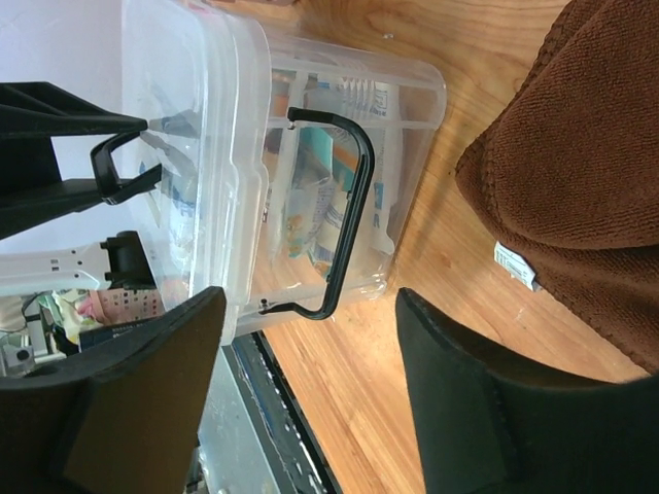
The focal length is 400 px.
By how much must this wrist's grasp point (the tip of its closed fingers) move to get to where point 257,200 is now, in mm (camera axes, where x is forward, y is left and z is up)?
(18, 22, 38)

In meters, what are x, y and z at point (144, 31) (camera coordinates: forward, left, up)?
(0.244, 0.112, 0.131)

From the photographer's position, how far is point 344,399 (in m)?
0.34

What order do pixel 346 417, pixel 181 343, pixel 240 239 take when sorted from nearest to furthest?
pixel 181 343
pixel 240 239
pixel 346 417

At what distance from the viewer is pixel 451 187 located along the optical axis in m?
0.22

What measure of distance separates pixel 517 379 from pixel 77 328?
3.633 feet

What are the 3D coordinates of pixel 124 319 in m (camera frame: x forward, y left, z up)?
(1.022, 0.520, -0.193)

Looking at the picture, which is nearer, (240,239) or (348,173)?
(240,239)

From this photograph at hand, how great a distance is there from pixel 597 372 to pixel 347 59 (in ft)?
0.58

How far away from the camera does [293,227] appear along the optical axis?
24.9 cm

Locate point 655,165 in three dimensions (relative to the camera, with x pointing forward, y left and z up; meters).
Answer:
(0.123, -0.102, 0.025)

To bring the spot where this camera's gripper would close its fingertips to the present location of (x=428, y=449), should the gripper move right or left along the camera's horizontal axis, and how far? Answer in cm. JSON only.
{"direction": "right", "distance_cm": 3.1}

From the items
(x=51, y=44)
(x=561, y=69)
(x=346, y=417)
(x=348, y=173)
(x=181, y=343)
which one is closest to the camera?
(x=181, y=343)

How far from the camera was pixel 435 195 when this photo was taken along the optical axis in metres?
0.23

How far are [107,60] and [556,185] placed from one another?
79.9cm

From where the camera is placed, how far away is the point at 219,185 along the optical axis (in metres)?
0.17

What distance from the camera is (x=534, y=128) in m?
0.14

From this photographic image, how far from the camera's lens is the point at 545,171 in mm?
143

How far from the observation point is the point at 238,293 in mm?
189

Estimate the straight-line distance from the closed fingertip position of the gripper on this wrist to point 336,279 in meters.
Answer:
0.06

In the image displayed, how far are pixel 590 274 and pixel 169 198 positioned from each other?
19.6 cm

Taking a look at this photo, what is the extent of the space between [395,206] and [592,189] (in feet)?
0.39

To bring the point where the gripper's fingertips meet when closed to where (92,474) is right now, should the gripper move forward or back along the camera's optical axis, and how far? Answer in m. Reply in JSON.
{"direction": "back", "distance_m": 0.082}

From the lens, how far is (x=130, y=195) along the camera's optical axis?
0.23 metres

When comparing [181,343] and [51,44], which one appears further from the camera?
[51,44]

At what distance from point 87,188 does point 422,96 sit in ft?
0.65

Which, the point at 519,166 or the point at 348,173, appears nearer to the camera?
the point at 519,166
